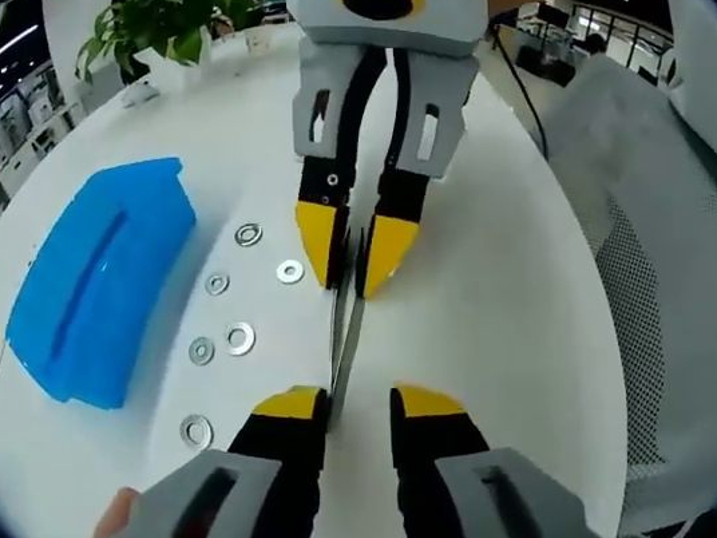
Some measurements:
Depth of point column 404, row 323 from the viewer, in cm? Roughly 14.6 cm
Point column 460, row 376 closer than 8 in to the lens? Yes
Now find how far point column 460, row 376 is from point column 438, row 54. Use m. Roughly 0.151 m
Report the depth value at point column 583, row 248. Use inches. Roughly 7.0 in
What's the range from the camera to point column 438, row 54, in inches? Roughly 3.7 in
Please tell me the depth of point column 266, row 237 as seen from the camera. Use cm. Roughly 18.0 cm
